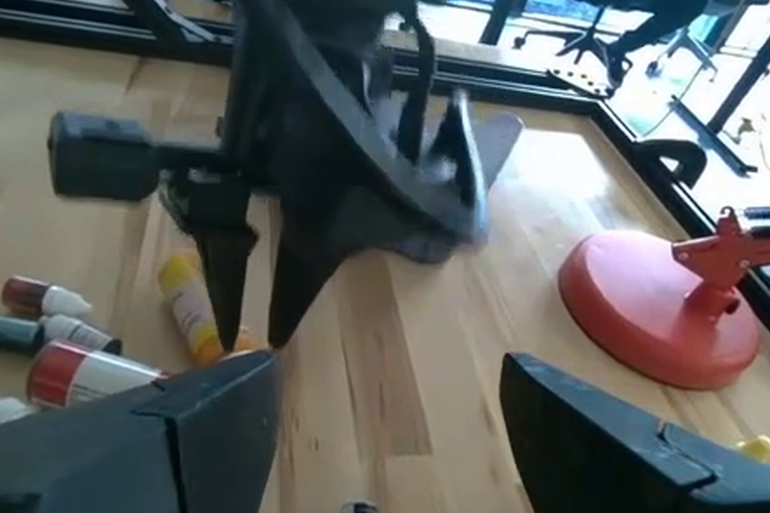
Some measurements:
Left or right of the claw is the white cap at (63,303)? left
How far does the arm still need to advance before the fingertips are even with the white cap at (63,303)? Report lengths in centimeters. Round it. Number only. 20
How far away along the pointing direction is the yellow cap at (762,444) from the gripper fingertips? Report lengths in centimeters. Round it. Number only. 8
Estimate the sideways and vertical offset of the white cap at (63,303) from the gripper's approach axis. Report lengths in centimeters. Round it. left by 17, down by 7
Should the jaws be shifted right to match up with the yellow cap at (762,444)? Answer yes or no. Yes.
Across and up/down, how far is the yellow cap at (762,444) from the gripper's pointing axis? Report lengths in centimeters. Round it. right by 15, down by 8
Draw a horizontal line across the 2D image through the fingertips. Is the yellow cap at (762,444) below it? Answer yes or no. Yes.
